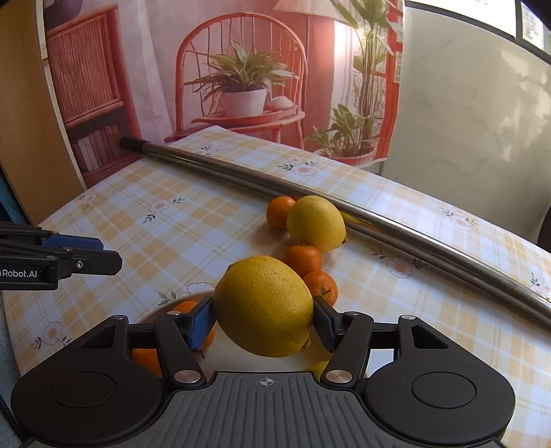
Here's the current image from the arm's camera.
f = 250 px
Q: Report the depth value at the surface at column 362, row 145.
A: 96.1 cm
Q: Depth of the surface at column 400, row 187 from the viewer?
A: 37.3 cm
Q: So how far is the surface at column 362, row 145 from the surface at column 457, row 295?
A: 89.9 cm
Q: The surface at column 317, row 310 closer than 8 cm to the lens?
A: Nope
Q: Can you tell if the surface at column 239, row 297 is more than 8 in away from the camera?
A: Nope
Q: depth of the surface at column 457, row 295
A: 21.2 cm
